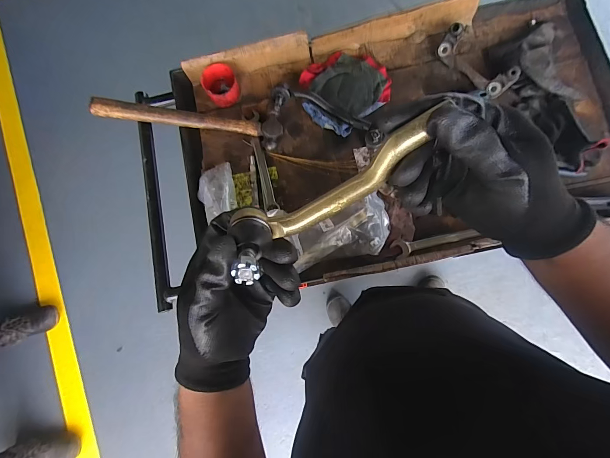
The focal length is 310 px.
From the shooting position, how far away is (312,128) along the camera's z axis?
63.1cm

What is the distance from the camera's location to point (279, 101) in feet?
2.024

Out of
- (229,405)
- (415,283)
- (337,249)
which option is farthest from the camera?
(415,283)

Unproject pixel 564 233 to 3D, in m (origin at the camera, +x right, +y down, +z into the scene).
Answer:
(0.186, 0.003, 0.226)

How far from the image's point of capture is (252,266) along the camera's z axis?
8.28 inches

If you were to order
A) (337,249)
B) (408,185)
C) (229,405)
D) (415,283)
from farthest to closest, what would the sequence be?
(415,283), (337,249), (229,405), (408,185)

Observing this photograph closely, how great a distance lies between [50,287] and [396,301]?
1845 mm

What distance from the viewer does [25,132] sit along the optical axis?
195.9 centimetres

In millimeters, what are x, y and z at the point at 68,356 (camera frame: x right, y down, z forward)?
(-1107, 595, 1470)

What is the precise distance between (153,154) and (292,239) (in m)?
0.373

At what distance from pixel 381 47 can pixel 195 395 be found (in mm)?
698

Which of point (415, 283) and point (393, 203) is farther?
point (415, 283)

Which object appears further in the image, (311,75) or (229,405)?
(311,75)

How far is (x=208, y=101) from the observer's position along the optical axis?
2.219ft

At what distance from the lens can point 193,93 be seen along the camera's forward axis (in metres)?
0.678

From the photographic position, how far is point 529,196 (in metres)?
0.205

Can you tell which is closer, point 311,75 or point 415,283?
point 311,75

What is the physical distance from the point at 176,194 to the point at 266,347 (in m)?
0.885

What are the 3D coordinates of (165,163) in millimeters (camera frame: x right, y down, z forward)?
(-300, -142, 675)

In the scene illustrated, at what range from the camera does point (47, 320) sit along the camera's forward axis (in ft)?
4.855

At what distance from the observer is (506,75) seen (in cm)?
57.7

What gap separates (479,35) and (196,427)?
827 mm

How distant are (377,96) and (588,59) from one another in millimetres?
416
